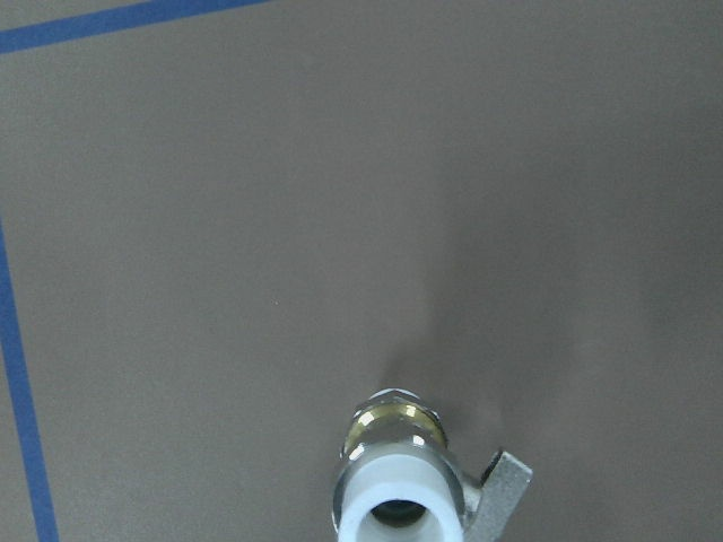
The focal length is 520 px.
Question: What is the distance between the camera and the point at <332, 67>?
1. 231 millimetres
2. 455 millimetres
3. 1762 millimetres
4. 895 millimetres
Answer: 1.

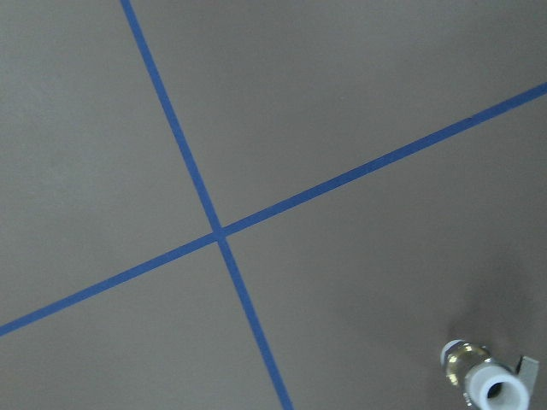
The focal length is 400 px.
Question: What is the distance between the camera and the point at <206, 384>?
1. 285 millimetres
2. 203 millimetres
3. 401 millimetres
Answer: 3.

